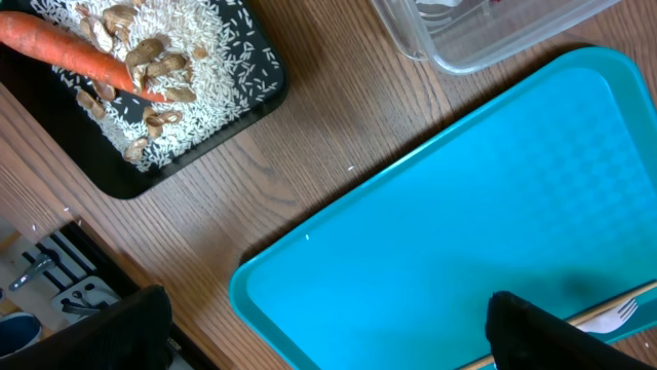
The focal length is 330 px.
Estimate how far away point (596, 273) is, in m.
0.339
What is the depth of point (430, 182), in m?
0.308
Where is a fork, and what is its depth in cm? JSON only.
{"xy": [610, 320], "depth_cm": 34.8}
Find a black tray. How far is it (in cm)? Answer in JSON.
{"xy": [28, 77], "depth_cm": 27.3}
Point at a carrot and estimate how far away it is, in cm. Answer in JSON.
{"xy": [42, 41], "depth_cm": 24.7}
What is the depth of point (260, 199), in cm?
31.9
